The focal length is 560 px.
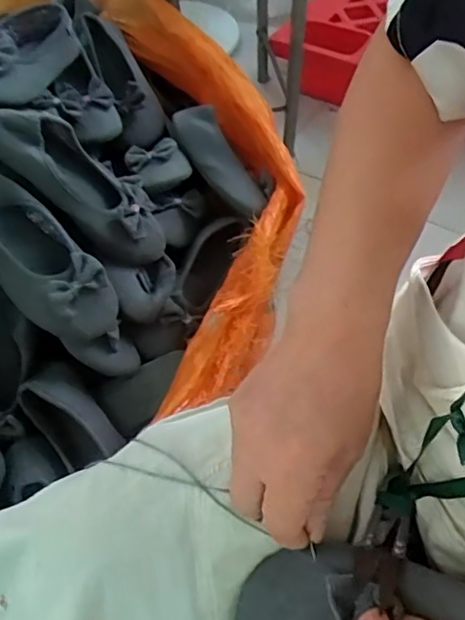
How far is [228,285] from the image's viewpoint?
2.175ft

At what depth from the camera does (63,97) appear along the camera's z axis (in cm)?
75.2

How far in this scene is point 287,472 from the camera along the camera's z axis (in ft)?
0.935

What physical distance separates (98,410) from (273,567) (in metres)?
0.378

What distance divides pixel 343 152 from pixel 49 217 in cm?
39.2

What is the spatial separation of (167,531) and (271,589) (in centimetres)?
6.7

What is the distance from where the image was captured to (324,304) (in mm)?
311

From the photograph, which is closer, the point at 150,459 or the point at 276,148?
the point at 150,459

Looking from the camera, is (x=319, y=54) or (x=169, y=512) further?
(x=319, y=54)

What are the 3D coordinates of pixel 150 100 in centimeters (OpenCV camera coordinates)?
(-12.4, -31.6, 83.1)

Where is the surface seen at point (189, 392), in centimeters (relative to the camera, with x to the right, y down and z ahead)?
(-4.5, 8.5, 58.4)

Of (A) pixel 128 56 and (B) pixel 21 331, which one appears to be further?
(A) pixel 128 56

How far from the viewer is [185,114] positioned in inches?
32.17

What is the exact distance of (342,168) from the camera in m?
0.344

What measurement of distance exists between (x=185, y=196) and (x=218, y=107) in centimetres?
15.9

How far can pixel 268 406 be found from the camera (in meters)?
0.299

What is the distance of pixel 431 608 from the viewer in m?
0.298

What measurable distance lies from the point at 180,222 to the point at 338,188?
0.448 m

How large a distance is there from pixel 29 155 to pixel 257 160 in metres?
0.382

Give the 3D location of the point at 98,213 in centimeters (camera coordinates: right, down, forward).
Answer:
(-15.7, -11.4, 64.7)

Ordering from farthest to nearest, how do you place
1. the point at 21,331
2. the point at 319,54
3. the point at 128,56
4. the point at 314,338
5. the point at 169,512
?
the point at 319,54 > the point at 128,56 > the point at 21,331 > the point at 169,512 > the point at 314,338

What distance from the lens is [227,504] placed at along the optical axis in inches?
13.41

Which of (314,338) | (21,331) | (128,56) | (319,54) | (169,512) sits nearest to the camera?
(314,338)
